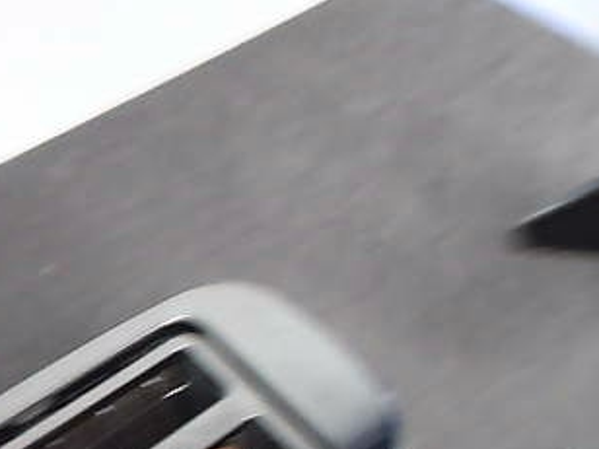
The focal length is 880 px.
d(the toaster at <292, 407>, pixel <347, 100>) - 51.7 centimeters
d(pixel <300, 214>, pixel <253, 20>) - 27.1 centimeters
d(pixel <514, 74>, pixel <131, 105>) - 38.0 centimeters
d(pixel <20, 144>, pixel <72, 133>) - 4.8 centimeters
